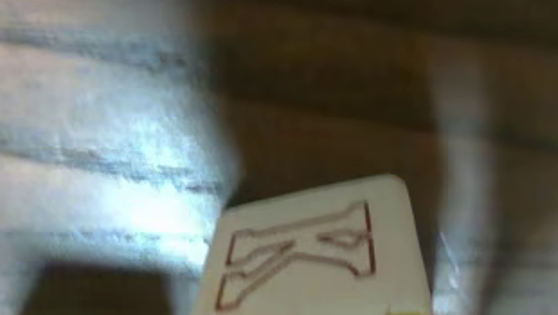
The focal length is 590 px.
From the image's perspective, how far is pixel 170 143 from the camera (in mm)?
87

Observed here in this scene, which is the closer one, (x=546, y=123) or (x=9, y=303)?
(x=546, y=123)

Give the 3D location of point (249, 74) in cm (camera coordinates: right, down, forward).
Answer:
(-0.4, -1.1, 8.1)

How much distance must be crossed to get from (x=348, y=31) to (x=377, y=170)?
0.021 metres

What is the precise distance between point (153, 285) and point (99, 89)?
0.035 m

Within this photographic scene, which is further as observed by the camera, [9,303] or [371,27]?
[9,303]

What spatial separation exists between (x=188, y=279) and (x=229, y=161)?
2.4cm

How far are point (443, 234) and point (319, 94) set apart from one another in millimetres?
30

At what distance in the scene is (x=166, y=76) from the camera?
0.082m

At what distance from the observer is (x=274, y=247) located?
0.078m

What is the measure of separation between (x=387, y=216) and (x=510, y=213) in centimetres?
2.4

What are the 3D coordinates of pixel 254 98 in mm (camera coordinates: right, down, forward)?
(-3, -8, 82)

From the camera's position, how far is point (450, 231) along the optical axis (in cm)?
9.0

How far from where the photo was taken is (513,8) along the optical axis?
74 millimetres

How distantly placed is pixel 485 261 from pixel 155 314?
5.7cm

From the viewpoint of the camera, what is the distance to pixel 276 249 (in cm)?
7.7

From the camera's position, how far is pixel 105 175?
0.090 m

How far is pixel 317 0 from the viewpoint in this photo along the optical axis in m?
0.076

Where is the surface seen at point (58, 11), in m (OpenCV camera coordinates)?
(-0.028, -0.019, 0.080)

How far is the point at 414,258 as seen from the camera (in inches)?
2.70
